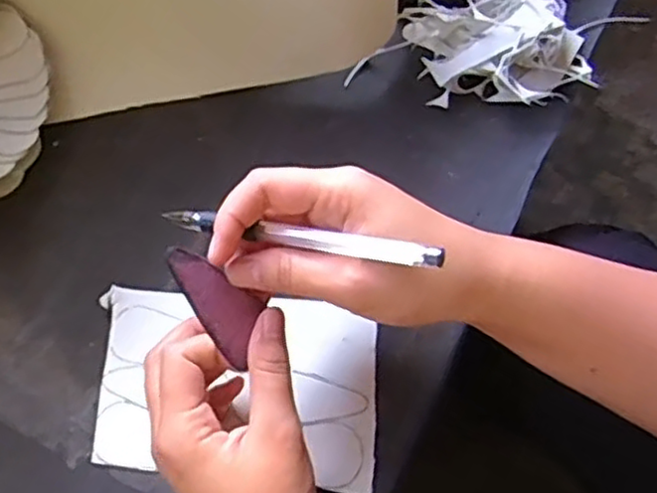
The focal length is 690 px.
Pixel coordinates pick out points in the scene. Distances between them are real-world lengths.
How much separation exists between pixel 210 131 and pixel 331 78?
8.6 cm

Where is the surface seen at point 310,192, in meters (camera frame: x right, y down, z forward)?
(-0.008, -0.023, 0.291)

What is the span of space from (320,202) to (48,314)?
20.3cm

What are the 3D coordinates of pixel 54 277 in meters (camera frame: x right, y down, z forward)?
(-0.164, 0.019, 0.412)

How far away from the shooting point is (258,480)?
0.29 m

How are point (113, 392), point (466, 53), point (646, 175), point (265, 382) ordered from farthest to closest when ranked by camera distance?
point (646, 175) → point (466, 53) → point (113, 392) → point (265, 382)

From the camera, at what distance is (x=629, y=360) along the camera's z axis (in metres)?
0.32

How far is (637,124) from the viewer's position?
3.037 feet

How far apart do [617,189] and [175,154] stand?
653mm

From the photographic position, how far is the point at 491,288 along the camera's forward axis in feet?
0.97

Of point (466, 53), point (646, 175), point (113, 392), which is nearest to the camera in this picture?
point (113, 392)

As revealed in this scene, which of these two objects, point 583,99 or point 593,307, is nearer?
point 593,307

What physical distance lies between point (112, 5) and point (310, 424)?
0.932ft

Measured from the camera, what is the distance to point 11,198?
1.408 feet

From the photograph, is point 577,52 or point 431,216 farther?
point 577,52

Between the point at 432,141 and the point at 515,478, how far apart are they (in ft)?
1.50

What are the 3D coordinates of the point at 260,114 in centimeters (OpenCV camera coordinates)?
(-4.3, -8.5, 44.3)

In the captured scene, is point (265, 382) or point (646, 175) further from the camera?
point (646, 175)

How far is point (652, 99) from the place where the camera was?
934mm

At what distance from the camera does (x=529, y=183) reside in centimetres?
40.1

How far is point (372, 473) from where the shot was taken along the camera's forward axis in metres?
0.35

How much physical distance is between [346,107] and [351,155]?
0.111 ft

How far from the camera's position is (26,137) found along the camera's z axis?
418mm
